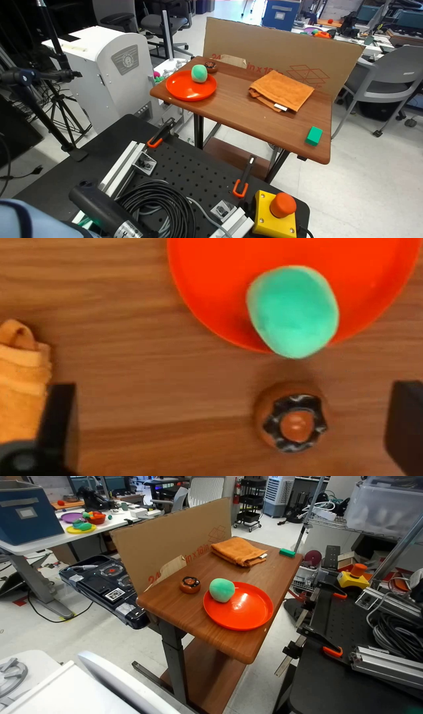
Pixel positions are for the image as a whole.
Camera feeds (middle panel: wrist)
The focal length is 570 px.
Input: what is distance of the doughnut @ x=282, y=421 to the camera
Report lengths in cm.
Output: 47.7 cm
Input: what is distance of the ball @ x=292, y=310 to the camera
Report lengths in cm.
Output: 40.2 cm
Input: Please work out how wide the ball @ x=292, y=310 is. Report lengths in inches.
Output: 2.6 in
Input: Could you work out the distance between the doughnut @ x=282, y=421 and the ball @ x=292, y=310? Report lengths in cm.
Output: 11.6 cm
